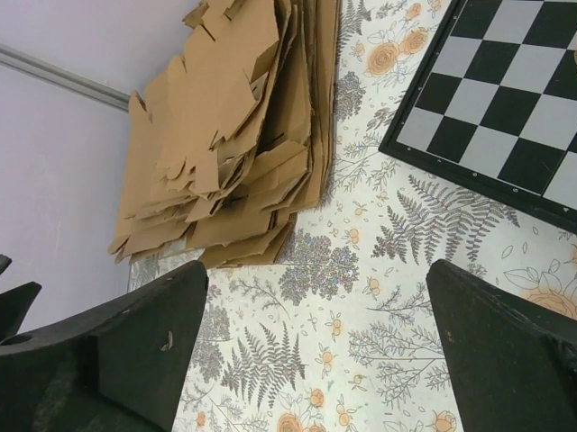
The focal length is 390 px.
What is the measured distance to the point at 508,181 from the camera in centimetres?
28.6

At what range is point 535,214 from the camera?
26.8 cm

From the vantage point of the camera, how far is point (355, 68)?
45.9 cm

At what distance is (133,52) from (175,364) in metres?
0.81

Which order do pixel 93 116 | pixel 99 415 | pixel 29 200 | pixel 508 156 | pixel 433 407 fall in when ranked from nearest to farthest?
pixel 99 415 < pixel 508 156 < pixel 433 407 < pixel 29 200 < pixel 93 116

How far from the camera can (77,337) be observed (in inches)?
3.13

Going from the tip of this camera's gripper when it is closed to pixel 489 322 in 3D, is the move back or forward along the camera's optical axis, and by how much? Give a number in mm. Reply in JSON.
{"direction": "back", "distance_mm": 57}

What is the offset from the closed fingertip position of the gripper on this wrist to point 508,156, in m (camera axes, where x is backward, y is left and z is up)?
(-0.140, -0.160, 0.067)

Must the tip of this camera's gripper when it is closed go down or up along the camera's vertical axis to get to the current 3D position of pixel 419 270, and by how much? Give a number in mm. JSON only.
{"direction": "down", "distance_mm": 30}

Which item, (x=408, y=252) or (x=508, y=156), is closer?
(x=508, y=156)

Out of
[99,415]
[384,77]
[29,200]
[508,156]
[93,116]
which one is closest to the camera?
[99,415]

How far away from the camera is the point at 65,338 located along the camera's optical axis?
7.7 cm

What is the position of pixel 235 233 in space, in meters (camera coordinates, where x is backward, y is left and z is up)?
(-0.508, 0.066, -0.023)

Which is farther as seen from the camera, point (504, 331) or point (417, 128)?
point (417, 128)

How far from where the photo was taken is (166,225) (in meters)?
0.67

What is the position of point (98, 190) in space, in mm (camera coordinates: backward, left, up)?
(-880, 410, 56)

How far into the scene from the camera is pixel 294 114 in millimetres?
477

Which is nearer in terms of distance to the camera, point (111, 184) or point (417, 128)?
point (417, 128)

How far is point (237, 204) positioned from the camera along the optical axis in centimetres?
54.0

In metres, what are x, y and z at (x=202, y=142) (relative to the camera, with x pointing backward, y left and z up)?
(-0.597, 0.127, 0.110)

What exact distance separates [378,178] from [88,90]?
755mm

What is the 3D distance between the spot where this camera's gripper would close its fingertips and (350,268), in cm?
26.4

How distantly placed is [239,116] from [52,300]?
1.843 ft

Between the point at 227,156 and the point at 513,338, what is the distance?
1.483 feet

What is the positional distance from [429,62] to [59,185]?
0.77 metres

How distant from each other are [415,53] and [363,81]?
66 millimetres

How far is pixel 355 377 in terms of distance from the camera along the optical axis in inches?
14.69
